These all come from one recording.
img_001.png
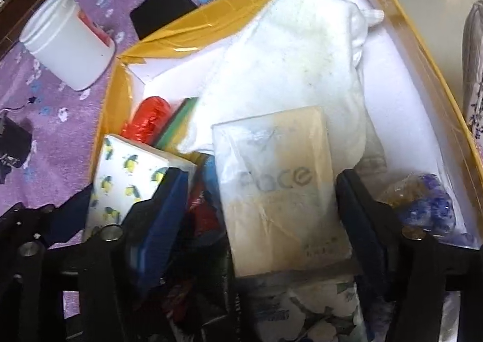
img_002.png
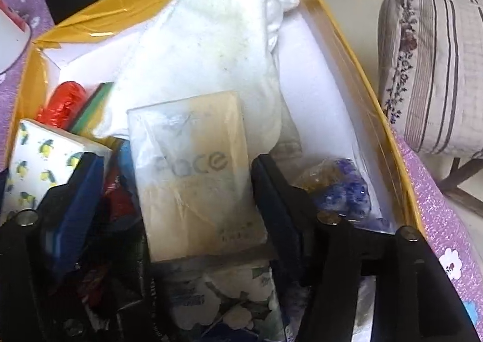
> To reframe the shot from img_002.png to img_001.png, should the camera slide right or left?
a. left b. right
a
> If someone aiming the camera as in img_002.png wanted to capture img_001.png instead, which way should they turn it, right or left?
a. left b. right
a
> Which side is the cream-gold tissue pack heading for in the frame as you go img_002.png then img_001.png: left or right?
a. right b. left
a
